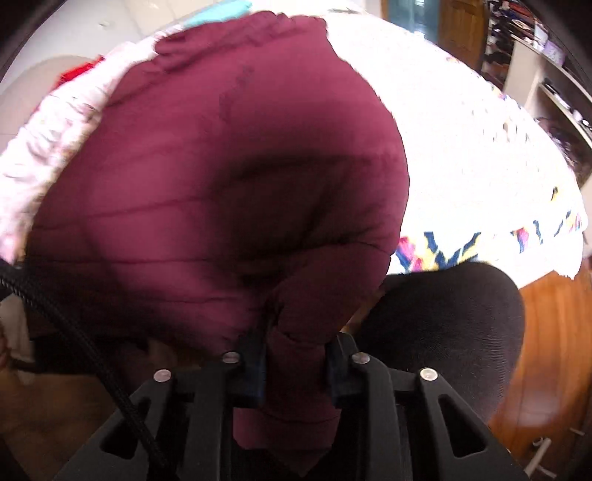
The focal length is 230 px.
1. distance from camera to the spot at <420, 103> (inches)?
5 inches.
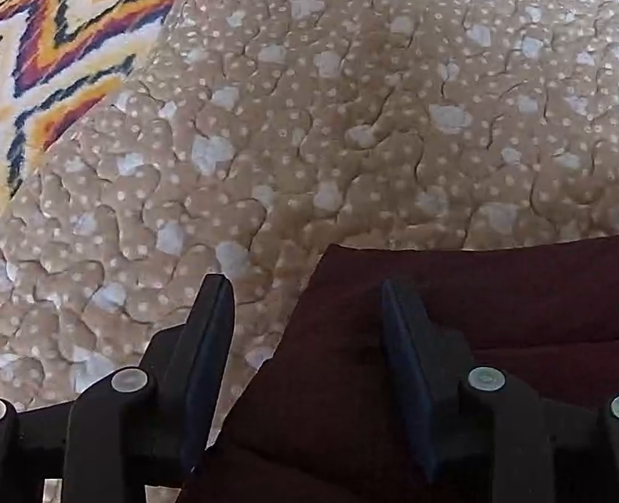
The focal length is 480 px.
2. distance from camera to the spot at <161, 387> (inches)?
3 inches.
